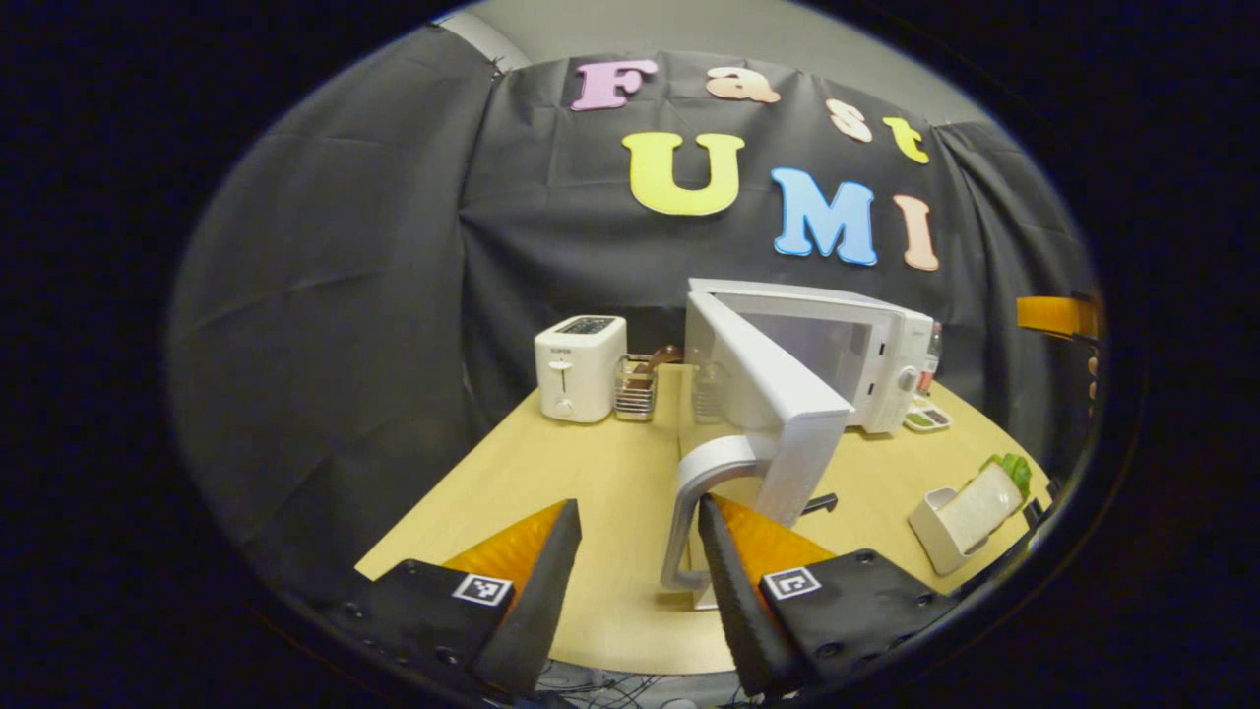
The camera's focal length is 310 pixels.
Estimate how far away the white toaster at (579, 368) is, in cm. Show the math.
Real size ≈ 14.2 cm
Edge pixels: (536, 368), (614, 368)
Size in pixels = 614 − 536 = 78 px
Distance = focal length × real size / size in pixels = 310 × 14.2 / 78 = 56.4 cm
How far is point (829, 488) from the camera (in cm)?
36.5
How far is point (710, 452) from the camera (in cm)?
13.6
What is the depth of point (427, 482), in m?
0.683
